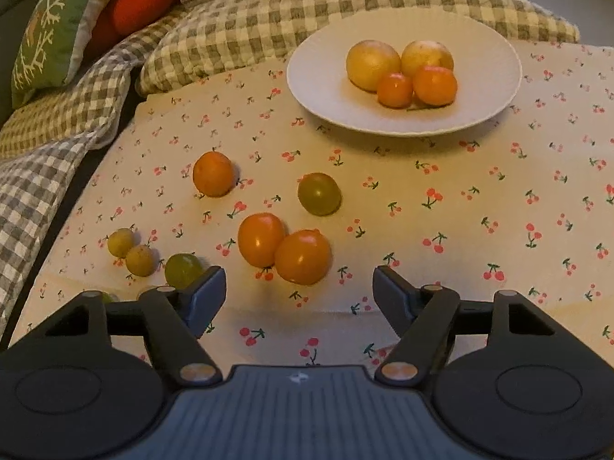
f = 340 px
Moving the glossy orange fruit at pixel (214, 176) over to the white plate at pixel (488, 70) requires a horizontal shift in the frame to the right.
Vertical direction of the glossy orange fruit at pixel (214, 176) from the white plate at pixel (488, 70) in the frame: down
